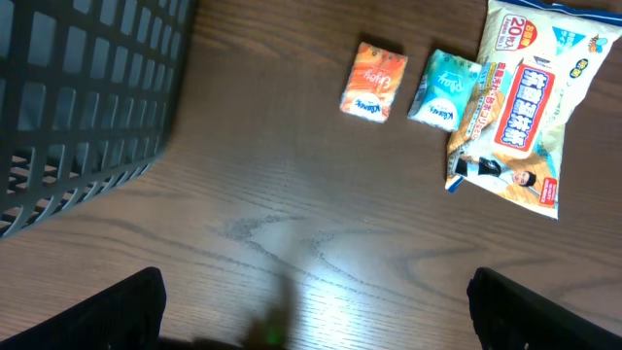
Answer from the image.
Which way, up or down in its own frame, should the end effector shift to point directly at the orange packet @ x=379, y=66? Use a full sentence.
In the gripper's frame, pointing straight at the orange packet @ x=379, y=66 requires the gripper to move up.
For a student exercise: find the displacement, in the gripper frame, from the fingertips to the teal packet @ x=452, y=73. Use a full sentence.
The displacement from the fingertips to the teal packet @ x=452, y=73 in the end-effector frame is 5.6 inches right, 1.0 inches up and 10.6 inches forward.
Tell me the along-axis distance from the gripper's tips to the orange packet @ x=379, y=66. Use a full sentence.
In the gripper's forward direction, the gap from the tips to the orange packet @ x=379, y=66 measures 10.9 inches.
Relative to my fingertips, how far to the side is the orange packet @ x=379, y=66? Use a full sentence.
The lateral shift required before the jaws line up with the orange packet @ x=379, y=66 is 2.7 inches right.
